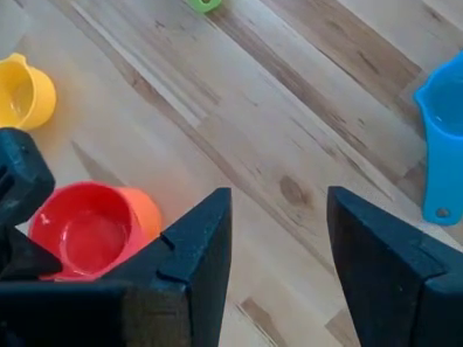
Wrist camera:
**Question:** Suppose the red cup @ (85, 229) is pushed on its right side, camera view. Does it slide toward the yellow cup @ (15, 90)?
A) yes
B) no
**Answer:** A

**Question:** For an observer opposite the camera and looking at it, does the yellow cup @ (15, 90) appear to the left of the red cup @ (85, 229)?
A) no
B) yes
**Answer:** A

